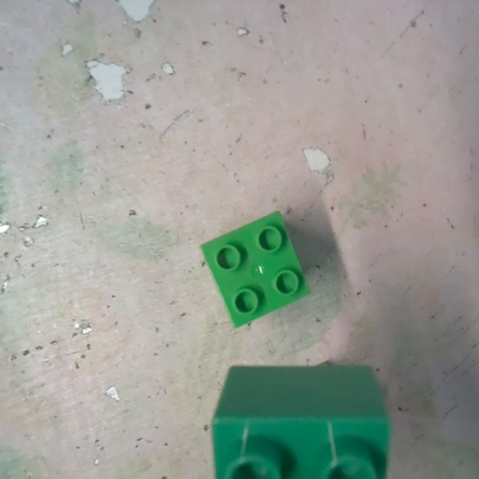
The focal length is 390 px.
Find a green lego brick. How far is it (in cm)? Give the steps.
Pixel: (250, 257)
Opposite edges: (239, 228), (275, 309)
Span in the image = √((275 − 239)² + (309 − 228)²) = 89 px
Real span ≈ 3.1 cm
Depth = focal length × real span / span in the image = 390 × 3.1 / 89 = 13.6 cm
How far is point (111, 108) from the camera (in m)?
0.170
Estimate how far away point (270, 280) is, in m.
0.144
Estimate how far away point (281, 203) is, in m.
0.184
